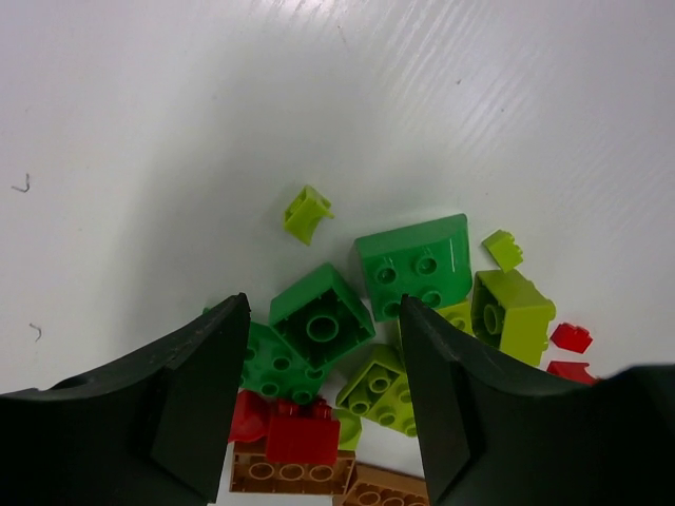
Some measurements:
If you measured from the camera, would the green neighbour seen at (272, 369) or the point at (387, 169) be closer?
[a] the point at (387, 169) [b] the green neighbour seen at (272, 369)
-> a
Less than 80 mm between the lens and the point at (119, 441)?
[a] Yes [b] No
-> a
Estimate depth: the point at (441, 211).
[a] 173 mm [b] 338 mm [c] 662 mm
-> a
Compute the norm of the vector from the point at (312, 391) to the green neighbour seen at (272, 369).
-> 23 mm
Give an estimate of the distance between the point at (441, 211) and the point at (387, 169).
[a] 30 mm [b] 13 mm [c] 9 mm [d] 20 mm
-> a
